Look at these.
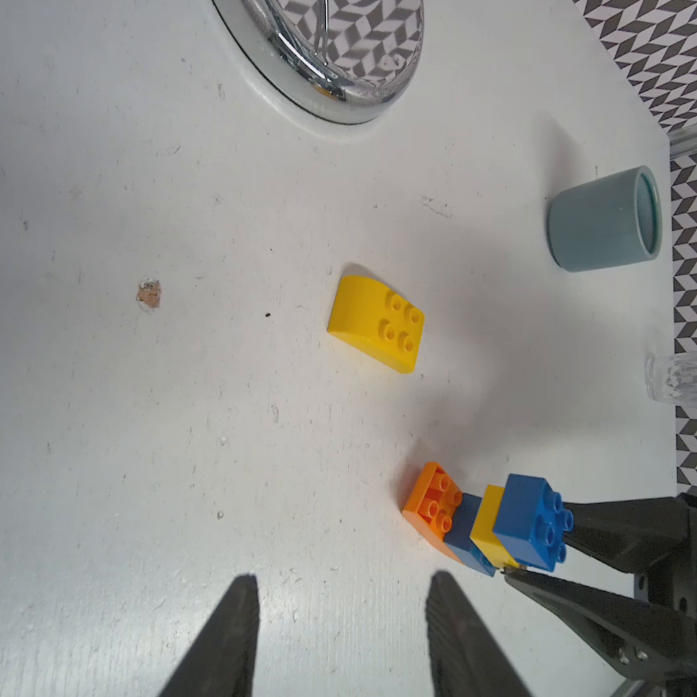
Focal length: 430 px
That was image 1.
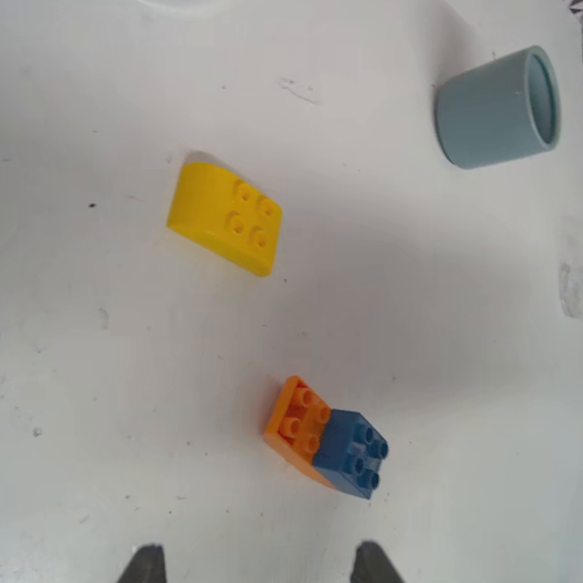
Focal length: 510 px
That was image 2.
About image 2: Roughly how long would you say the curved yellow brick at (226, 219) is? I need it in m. 0.062 metres end to end.
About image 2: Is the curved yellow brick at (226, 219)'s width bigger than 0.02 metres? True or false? True.
